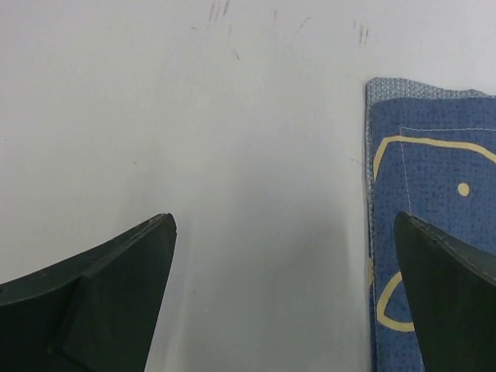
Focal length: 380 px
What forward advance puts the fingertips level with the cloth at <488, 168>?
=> Approximately 50 mm.
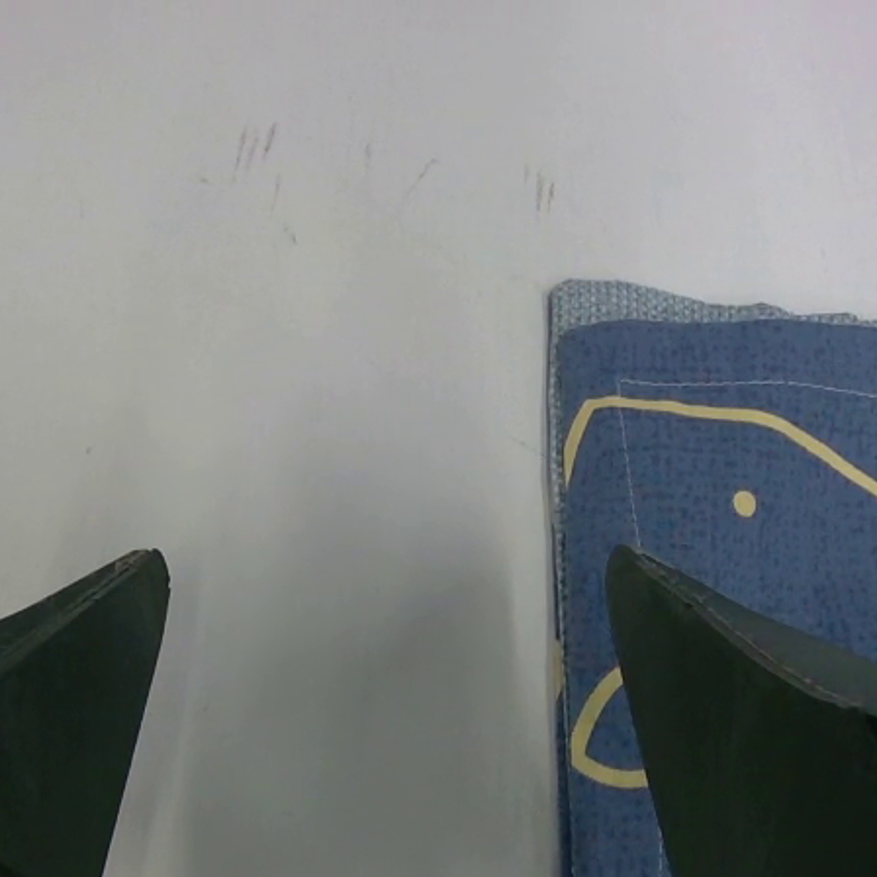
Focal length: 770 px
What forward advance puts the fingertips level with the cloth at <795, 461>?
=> Approximately 49 mm.
